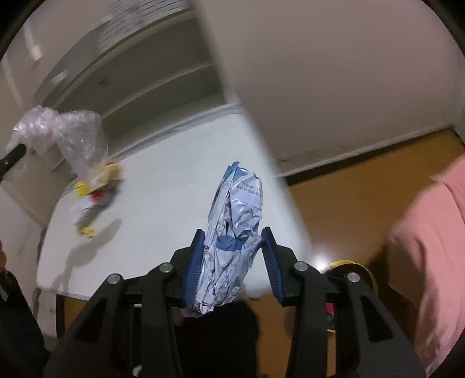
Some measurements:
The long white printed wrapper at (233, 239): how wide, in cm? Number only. 3.4
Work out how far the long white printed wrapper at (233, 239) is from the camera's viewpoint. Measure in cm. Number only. 10.6
